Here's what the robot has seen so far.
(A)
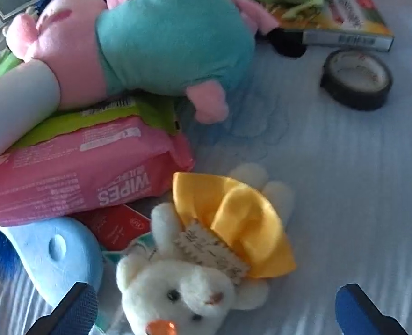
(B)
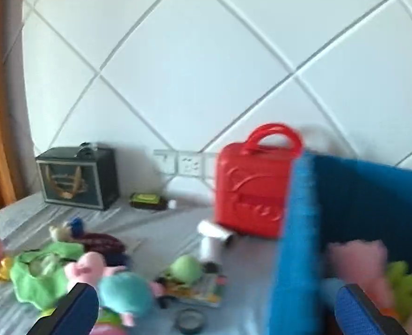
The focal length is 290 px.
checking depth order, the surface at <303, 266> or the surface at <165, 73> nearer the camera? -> the surface at <303, 266>
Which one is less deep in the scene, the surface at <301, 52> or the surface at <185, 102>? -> the surface at <301, 52>
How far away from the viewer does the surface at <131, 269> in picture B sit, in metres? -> 0.646 metres
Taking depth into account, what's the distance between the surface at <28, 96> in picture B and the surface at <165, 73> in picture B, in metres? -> 0.568 metres
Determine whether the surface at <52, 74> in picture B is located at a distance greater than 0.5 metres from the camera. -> yes
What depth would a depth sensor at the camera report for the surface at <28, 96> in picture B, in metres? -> 0.933 metres
